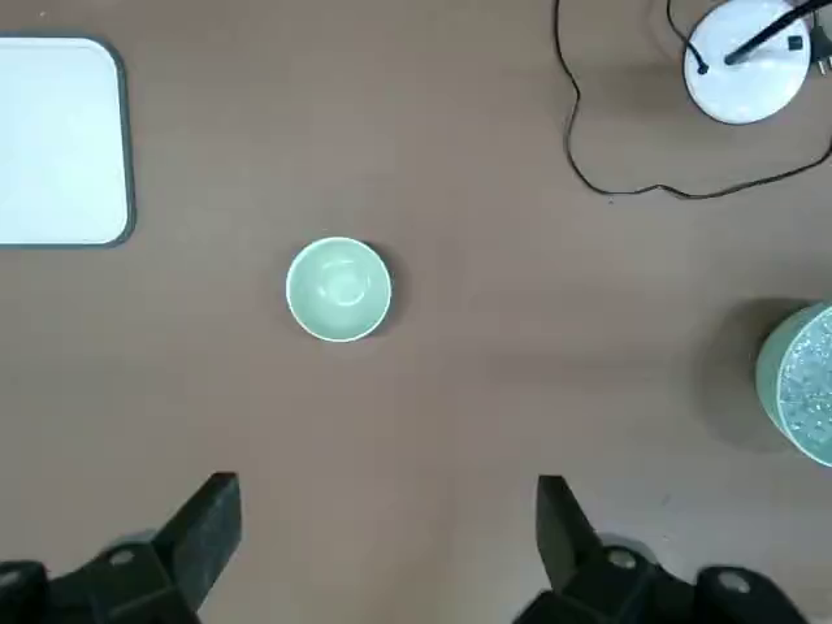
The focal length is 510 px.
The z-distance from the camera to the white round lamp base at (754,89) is 22.8 inches.
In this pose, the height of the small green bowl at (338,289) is 1.5 inches.
